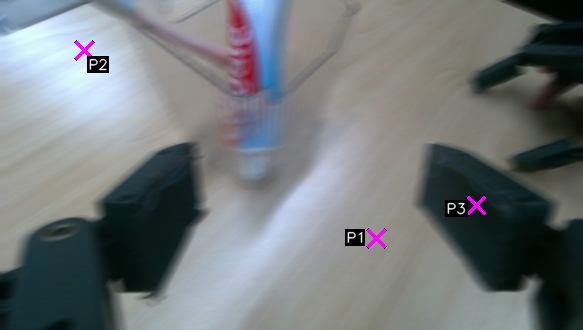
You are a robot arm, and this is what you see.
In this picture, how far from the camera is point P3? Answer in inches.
Approximately 3.1 inches.
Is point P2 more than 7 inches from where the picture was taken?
Yes.
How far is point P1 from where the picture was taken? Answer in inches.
Approximately 8.6 inches.
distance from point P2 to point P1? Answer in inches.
Approximately 13.3 inches.
